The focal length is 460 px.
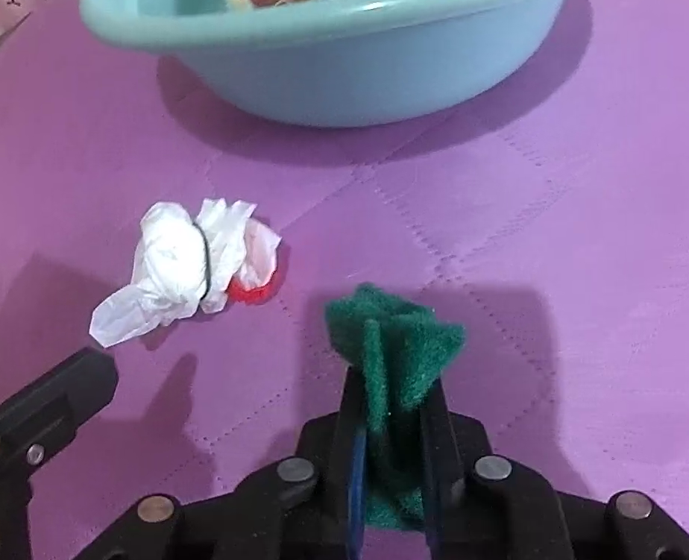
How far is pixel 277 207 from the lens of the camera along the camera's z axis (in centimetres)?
19.9

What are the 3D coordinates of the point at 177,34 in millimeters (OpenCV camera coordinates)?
(-51, -71, 115)

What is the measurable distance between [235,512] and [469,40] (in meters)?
0.153

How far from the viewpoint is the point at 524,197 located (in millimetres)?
175

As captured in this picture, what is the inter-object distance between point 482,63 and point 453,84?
0.048 ft

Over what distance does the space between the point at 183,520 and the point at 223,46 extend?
0.115 m

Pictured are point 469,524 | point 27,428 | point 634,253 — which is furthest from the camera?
point 634,253

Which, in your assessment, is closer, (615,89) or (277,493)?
(277,493)

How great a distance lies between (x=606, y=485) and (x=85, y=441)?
21.3 centimetres

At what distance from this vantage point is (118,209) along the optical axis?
0.219m

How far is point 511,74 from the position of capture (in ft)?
0.657

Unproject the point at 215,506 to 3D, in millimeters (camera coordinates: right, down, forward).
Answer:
(-25, 42, 75)

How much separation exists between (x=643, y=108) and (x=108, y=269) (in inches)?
10.78

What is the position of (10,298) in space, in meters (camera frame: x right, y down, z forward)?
(-0.195, 0.013, 0.215)

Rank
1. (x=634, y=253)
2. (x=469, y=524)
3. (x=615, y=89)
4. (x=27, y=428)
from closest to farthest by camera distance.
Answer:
(x=469, y=524) < (x=27, y=428) < (x=634, y=253) < (x=615, y=89)

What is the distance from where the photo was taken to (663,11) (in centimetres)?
19.7

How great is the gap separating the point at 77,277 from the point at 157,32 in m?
0.142

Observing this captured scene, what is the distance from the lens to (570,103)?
0.612 ft

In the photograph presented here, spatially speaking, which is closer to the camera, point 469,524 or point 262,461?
point 469,524

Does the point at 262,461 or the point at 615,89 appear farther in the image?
the point at 615,89

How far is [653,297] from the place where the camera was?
146 mm

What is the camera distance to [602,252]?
0.158 m

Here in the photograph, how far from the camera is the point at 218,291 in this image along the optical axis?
167 mm
